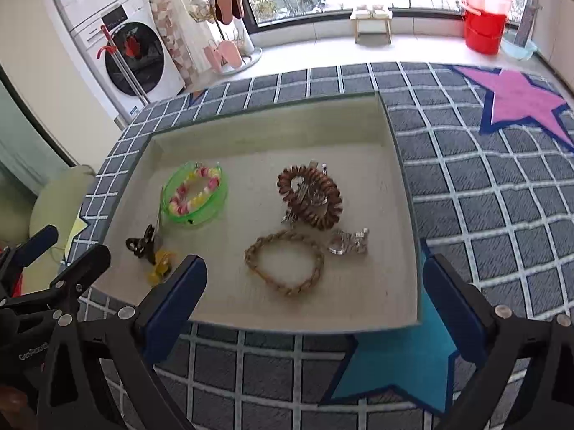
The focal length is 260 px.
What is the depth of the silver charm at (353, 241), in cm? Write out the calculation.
Physical size ≈ 2.9 cm
Edge pixels: (329, 243), (367, 240)
Apparent size = √((367 - 329)² + (243 - 240)²) = 38 px
Distance from the camera = focal length · physical size / apparent size = 260 · 2.9 / 38 = 19.8 cm
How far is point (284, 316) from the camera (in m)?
0.165
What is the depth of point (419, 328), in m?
0.142
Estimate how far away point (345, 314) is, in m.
0.159
